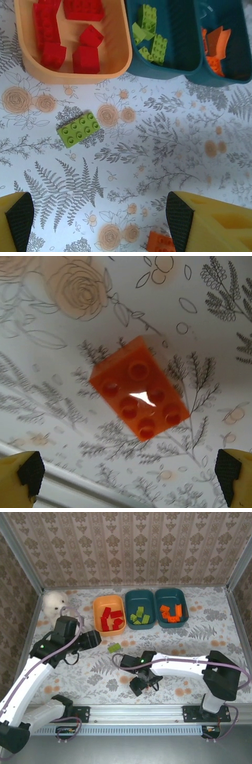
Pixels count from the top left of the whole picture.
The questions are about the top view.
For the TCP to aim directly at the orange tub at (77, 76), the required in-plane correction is 2.6 cm to the left and 1.4 cm up.
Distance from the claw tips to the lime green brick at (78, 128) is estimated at 22.5 cm.
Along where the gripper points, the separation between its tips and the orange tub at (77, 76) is 19.8 cm.
